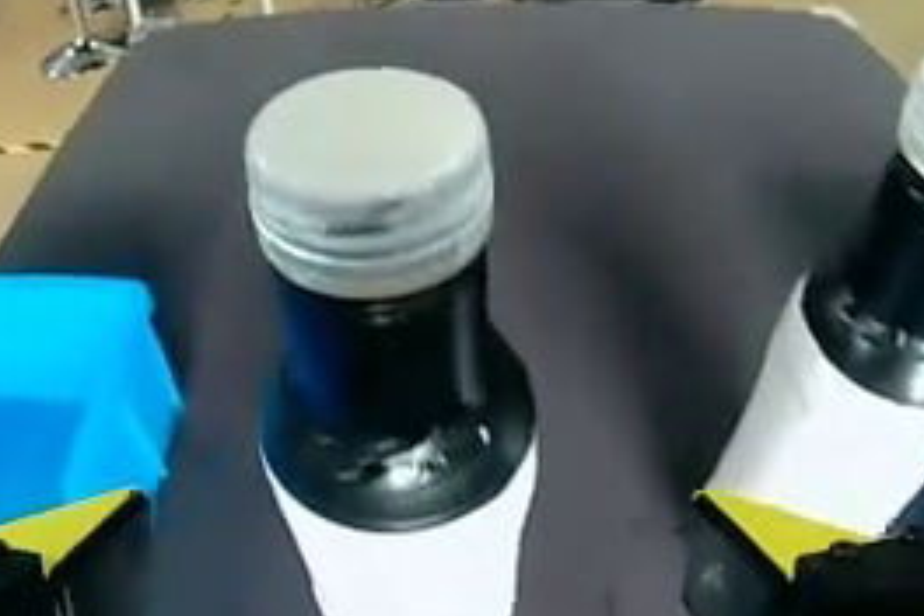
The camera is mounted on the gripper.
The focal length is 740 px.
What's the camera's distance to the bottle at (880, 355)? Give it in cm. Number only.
15.4
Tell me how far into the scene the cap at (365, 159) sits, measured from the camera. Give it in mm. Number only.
107
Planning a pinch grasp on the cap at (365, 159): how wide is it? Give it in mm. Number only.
37
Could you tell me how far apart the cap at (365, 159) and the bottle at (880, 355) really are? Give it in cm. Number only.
12.9
